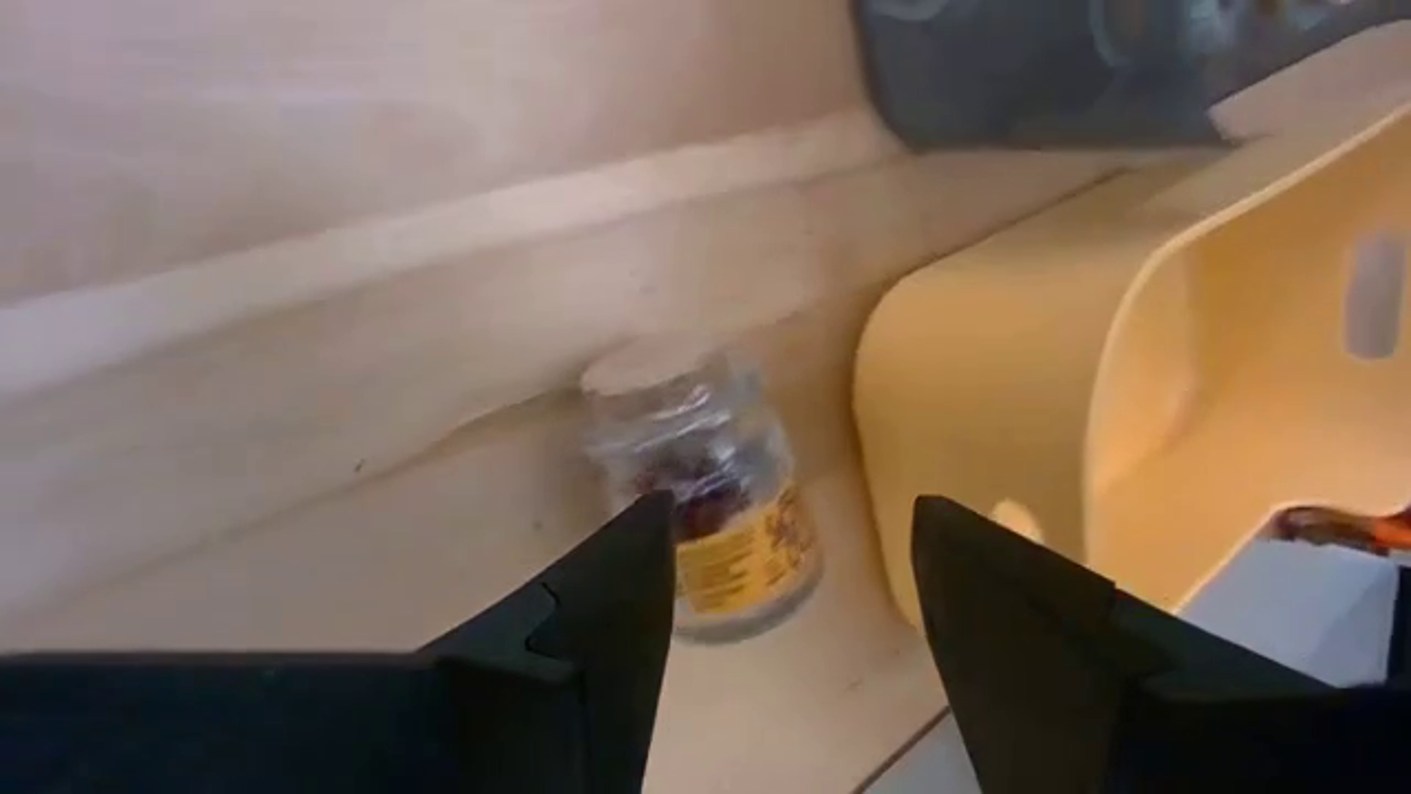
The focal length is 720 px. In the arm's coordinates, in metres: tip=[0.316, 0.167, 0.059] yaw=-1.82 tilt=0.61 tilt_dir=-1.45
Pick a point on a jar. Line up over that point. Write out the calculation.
Jar: at (688, 440)
Going straight down, the gripper lands at: (666, 482)
Gap right in the image ~ 0.005 m
Gap up in the image ~ 0.008 m
Image right, in the arm's axes = (cos(yaw), sin(yaw)) = (cos(-1.82), sin(-1.82)) = (-0.247, -0.969)
Image up, in the arm's axes = (-sin(yaw), cos(yaw)) = (0.969, -0.247)
Move = gap right * image right + gap up * image up = 0.005 * (-0.247, -0.969) + 0.008 * (0.969, -0.247) = (0.007, -0.007) m
Goal = tip + move = (0.316, 0.167) + (0.007, -0.007) = (0.323, 0.160) m
Distance to move = sqrt(0.007**2 + (-0.007)**2) = 0.010 m
Lined up before the move (within 0.02 m)? 0.010 < 0.02, so yes
